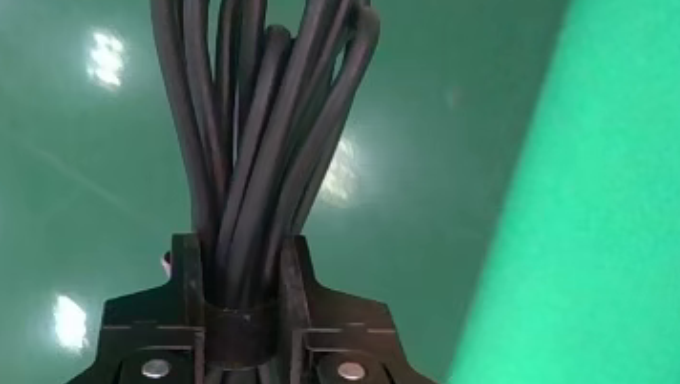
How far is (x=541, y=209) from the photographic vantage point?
1.460 ft

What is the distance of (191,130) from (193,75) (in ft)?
0.03

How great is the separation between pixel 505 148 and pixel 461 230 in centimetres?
5.2

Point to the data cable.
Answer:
(260, 27)

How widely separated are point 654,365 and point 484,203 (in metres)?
0.11

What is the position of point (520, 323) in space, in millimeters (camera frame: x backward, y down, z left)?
(-459, 71, -93)

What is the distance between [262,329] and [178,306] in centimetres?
2.0

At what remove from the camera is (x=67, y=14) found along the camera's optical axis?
0.68m

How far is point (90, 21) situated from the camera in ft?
2.16

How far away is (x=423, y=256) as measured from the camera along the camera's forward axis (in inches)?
19.25

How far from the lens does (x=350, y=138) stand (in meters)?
0.51

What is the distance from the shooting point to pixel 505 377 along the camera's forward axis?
1.536 ft

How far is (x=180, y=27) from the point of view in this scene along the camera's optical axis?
15.0 centimetres

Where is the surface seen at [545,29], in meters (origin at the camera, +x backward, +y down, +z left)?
(-0.432, -0.078, -0.096)

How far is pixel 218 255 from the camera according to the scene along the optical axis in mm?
153
